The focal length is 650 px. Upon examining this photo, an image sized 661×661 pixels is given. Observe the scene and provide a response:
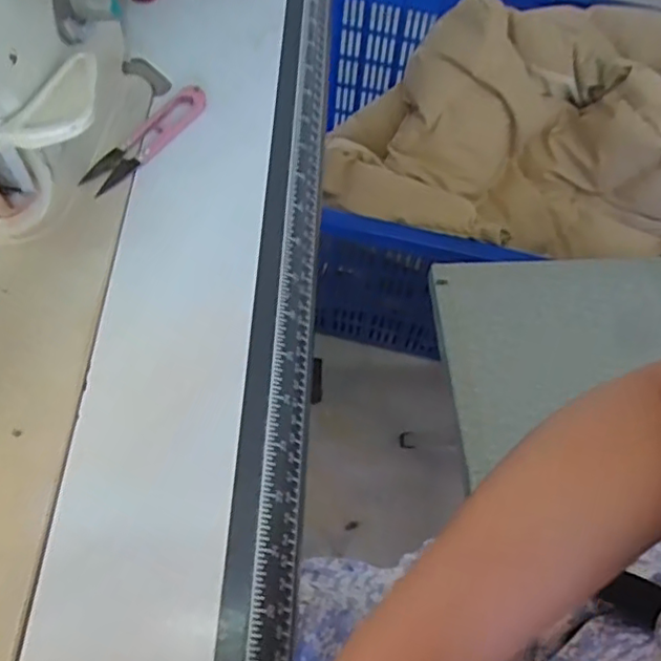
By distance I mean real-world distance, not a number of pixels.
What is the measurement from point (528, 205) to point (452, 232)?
15.1cm

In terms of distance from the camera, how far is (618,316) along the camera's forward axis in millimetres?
694

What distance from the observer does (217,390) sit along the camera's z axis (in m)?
0.339

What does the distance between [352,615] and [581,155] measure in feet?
2.144

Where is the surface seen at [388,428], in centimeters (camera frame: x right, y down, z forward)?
(9.6, 16.2, 107.8)

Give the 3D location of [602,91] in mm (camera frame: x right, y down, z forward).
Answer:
(329, -289, 788)

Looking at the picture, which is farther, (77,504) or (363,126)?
(363,126)

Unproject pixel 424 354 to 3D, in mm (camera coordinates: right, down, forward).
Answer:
(160, 40, 1112)

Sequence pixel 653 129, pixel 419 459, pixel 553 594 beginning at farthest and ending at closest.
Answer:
pixel 419 459 → pixel 653 129 → pixel 553 594

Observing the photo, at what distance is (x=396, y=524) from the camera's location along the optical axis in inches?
39.41

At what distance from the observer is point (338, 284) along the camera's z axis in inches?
38.67

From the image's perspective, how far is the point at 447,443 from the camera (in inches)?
42.23

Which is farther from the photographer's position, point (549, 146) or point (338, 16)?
point (338, 16)

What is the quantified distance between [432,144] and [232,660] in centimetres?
69.4

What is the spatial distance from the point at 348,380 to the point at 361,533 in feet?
0.809

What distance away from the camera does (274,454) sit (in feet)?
1.062

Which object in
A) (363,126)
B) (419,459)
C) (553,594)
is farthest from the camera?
(419,459)

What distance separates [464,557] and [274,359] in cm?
14.3

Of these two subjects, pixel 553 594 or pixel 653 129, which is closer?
pixel 553 594

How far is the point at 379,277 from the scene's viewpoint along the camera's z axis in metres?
0.952

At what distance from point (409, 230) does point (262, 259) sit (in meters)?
0.454

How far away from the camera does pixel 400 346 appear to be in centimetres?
112.0

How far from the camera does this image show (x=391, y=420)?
3.552ft
